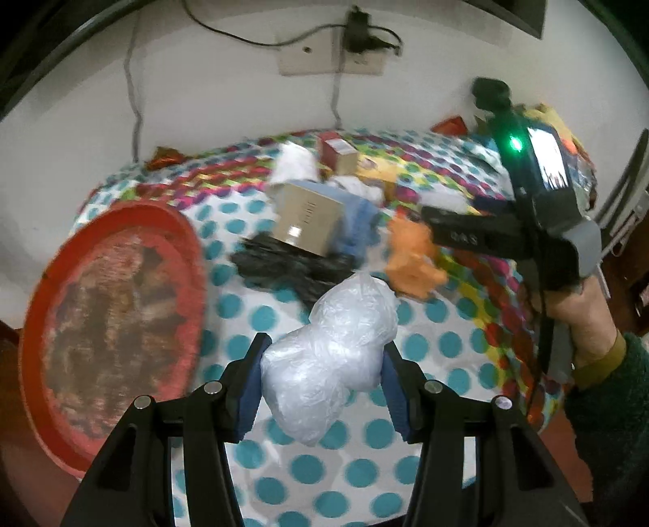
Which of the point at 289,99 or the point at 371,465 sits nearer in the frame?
the point at 371,465

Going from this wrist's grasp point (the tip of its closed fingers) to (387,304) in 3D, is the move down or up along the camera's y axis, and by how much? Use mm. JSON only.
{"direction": "up", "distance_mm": 23}

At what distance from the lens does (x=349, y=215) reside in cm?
22.6

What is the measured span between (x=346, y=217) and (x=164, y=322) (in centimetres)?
19.9

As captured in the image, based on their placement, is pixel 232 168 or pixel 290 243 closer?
pixel 290 243

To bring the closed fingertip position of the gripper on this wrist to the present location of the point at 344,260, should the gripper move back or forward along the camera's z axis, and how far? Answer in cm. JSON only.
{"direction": "forward", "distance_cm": 6.7}

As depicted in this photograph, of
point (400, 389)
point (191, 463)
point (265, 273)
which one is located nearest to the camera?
point (191, 463)

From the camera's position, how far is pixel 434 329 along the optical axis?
0.661 ft

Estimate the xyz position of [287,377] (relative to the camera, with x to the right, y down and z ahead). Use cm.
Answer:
(-1.3, 3.8, 8.7)

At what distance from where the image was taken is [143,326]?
7.71 inches

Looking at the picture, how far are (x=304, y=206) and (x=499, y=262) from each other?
9.19 inches

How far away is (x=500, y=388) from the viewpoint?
0.17 m

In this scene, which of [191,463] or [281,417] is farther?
[281,417]

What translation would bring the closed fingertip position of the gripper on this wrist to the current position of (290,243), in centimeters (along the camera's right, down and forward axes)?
(-2.5, -5.9, 5.6)

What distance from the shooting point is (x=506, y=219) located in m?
0.14

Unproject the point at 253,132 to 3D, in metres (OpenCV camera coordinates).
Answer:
(-0.123, -0.252, 0.378)

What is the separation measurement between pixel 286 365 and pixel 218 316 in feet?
0.47

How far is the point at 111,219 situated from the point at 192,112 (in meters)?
0.22

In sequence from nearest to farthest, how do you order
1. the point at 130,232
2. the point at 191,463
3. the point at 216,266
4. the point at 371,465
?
the point at 191,463
the point at 371,465
the point at 216,266
the point at 130,232

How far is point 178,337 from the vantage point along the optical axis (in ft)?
0.63

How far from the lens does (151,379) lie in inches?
6.65

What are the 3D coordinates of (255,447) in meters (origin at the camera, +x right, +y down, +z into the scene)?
(-0.051, 0.128, 0.148)

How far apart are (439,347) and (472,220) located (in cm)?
10.9

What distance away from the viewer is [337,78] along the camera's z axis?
0.32 metres

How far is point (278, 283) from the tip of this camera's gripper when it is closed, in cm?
10.4

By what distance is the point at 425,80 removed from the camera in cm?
33.0

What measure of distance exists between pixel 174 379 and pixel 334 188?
21.2 centimetres
